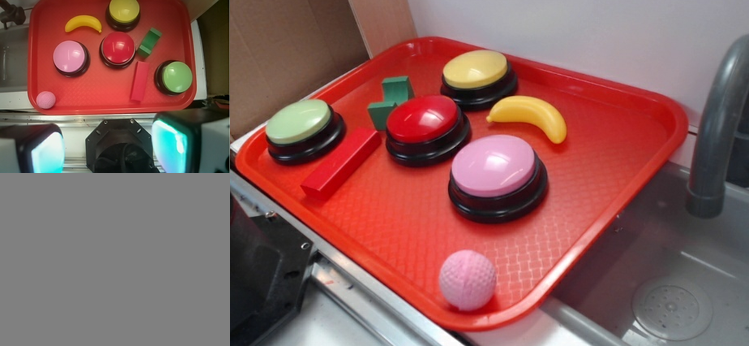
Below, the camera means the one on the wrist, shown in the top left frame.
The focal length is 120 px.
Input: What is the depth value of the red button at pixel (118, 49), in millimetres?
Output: 269 mm
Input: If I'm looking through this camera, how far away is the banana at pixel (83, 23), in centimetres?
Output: 29.1 cm
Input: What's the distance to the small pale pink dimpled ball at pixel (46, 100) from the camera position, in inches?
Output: 9.8 in
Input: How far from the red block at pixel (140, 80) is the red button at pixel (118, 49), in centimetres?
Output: 9.1 cm
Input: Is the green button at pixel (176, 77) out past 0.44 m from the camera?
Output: no
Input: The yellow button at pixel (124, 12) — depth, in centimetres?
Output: 28.0 cm
